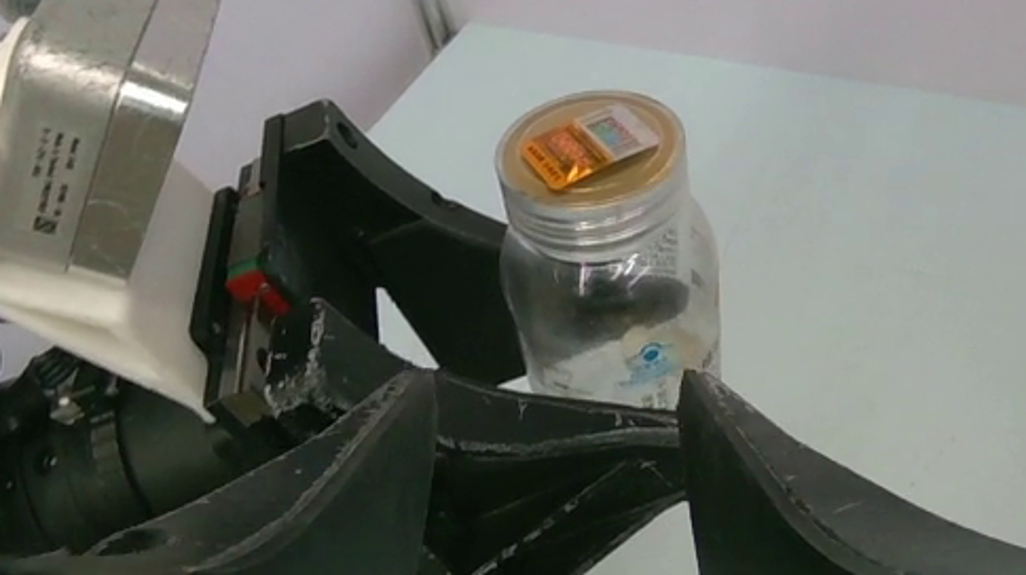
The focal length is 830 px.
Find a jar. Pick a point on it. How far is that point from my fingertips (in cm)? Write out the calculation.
Where the fingertips would meet: at (550, 391), depth ~ 14.9 cm
Jar: at (612, 254), depth ~ 17.4 cm
Forward = object depth - fingertip depth = 17.4 - 14.9 = 2.5 cm
Right of the fingertips ~ 1.3 cm
Down from the fingertips ~ -2.6 cm
Total distance = sqrt(forward**2 + right**2 + down**2) = sqrt(2.5**2 + 1.3**2 + (-2.6)**2) = 3.8 cm
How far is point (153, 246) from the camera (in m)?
0.159
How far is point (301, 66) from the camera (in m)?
0.887
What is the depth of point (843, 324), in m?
0.640
